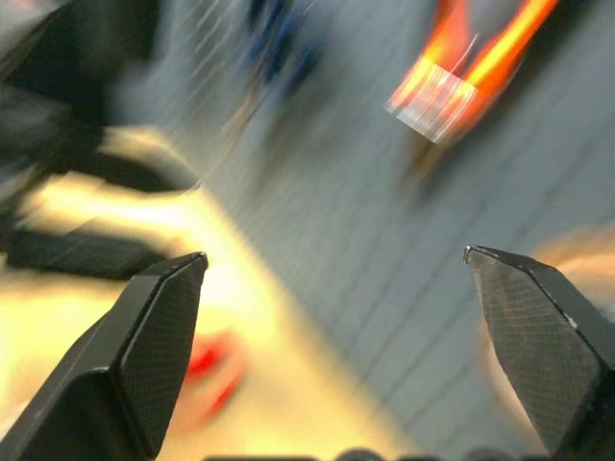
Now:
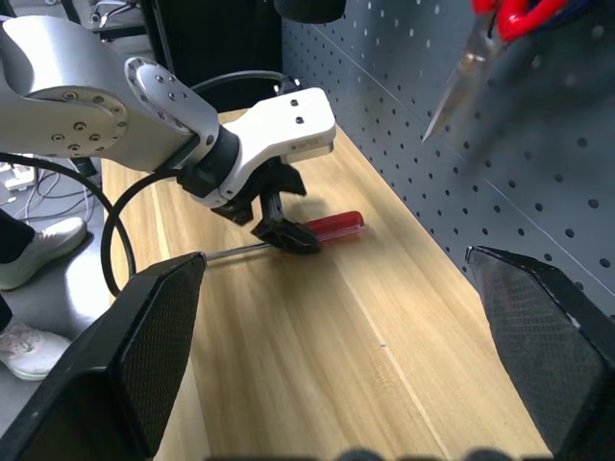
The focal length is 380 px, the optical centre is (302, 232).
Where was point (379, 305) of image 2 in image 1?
hidden
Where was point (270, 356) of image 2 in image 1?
hidden
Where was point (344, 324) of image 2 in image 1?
hidden
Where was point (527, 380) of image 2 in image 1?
on the gripper
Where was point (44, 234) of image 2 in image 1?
out of view
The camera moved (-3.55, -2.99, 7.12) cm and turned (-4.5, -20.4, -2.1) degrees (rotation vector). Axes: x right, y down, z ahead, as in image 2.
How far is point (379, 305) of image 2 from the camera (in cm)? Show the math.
Match in image 1: hidden, so can't triangulate
Depth ~ 31.5 cm
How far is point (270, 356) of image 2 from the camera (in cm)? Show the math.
Match in image 1: hidden, so can't triangulate
Depth ~ 28.5 cm
